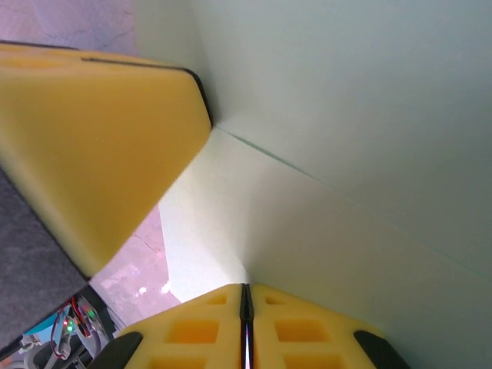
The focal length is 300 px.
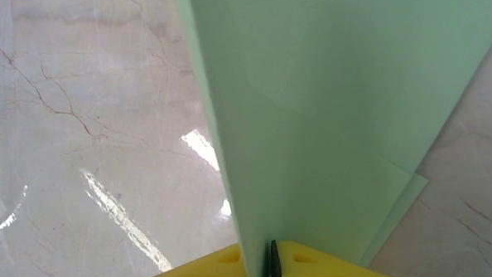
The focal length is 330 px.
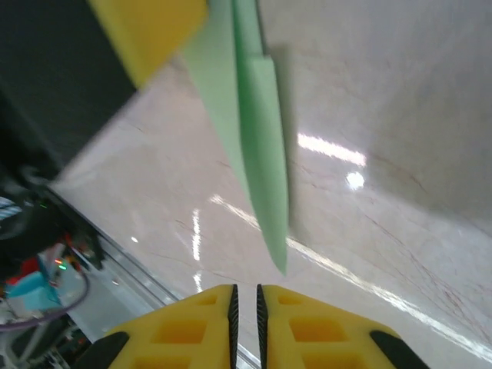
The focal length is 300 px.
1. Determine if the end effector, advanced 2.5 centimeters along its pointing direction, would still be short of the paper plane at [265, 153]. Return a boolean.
true
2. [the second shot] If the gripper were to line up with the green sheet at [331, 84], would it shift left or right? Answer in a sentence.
The side of the gripper that the green sheet at [331, 84] is on is the right.
